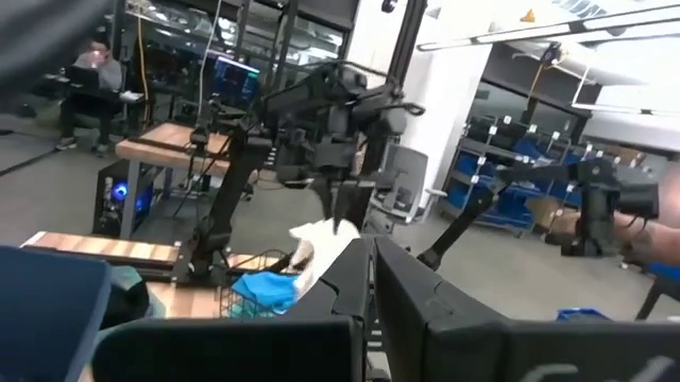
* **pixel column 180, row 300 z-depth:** 0.78 meters
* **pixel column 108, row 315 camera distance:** 0.60 meters
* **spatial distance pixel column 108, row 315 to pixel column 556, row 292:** 4.19 meters
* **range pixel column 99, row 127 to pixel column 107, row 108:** 0.24 meters
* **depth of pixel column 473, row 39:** 3.60 meters
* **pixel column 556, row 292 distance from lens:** 3.68 meters
